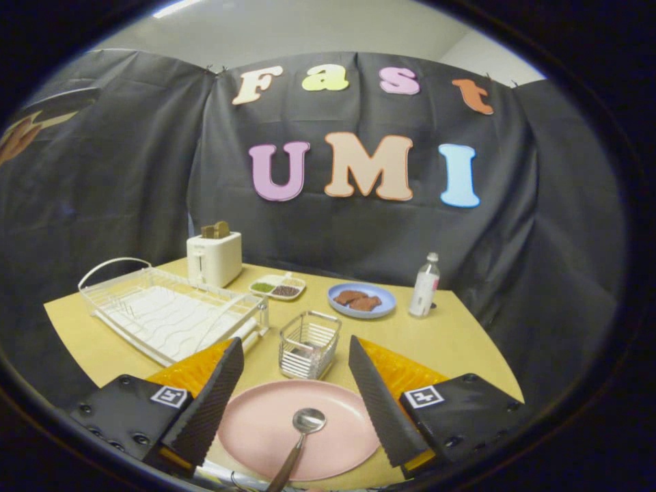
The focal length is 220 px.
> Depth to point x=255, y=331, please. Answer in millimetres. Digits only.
414
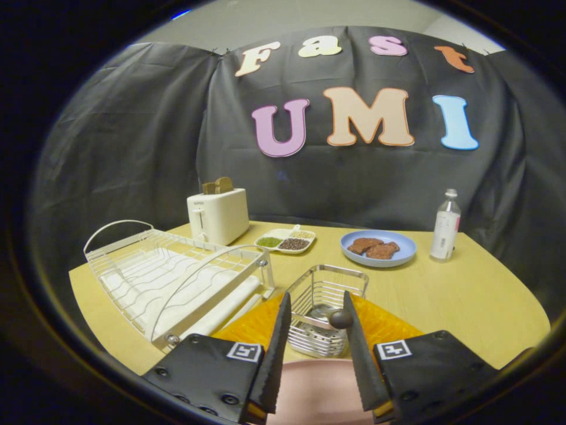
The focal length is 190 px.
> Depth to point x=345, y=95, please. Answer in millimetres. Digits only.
622
